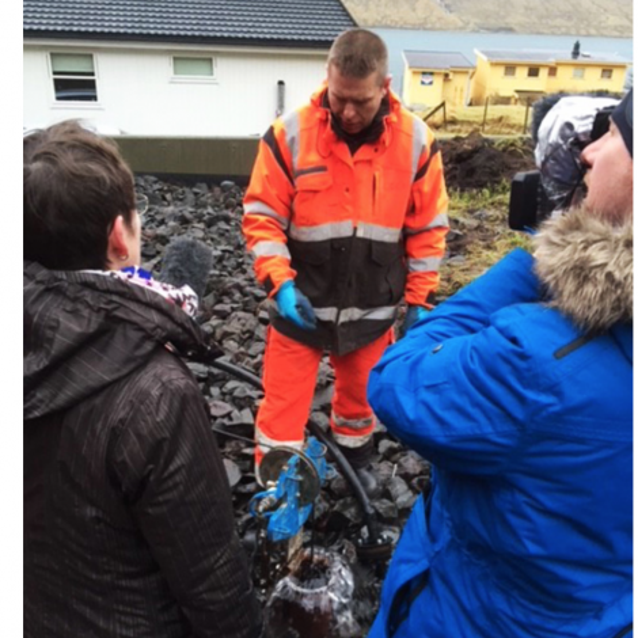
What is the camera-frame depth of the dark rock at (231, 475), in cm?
346.8
